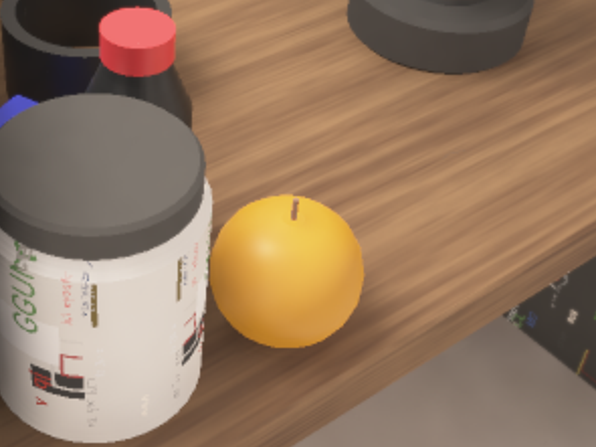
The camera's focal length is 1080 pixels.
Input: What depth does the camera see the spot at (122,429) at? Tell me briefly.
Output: Roughly 416mm from the viewpoint.
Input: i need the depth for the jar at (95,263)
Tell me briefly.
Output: Approximately 359mm.
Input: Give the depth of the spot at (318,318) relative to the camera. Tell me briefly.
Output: Around 440mm.
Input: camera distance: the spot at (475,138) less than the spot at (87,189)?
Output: nope
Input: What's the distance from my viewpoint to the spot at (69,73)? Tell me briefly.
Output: Its depth is about 542mm.
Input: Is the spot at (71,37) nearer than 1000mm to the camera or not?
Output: yep
